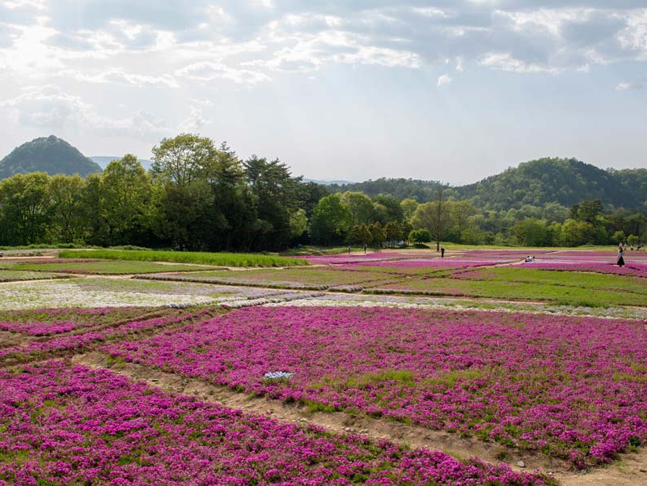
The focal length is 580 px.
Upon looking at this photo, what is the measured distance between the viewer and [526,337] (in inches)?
727

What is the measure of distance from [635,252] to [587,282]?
4661cm

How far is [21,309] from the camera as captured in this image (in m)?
23.2

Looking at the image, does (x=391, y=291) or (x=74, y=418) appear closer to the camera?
(x=74, y=418)

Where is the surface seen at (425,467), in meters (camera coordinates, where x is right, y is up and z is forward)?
(1.58, -3.47, 8.90)

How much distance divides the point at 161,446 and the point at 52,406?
353 cm

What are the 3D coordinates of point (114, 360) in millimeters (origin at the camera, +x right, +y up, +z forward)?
(-5672, -3202, 15884)

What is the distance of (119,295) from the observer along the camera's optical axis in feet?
93.6

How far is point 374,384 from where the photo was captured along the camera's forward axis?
43.6 ft

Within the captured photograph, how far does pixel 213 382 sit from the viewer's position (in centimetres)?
1374

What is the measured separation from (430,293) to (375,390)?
1899 cm

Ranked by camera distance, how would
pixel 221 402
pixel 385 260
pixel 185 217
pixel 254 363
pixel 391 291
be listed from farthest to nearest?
pixel 185 217, pixel 385 260, pixel 391 291, pixel 254 363, pixel 221 402

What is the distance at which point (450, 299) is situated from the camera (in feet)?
96.9

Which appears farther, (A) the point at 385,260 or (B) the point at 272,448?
(A) the point at 385,260

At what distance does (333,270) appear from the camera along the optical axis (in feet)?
154

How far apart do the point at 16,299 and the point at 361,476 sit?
22.9 meters

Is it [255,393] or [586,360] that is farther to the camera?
[586,360]

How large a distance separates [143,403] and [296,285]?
881 inches

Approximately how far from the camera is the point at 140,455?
31.1ft

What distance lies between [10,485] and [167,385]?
5.45 meters

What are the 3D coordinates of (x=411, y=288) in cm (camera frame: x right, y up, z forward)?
(518, -271, 3400)

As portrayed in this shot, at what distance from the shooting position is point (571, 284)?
35906 mm

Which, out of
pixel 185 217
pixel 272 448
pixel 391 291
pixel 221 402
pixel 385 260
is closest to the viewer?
pixel 272 448
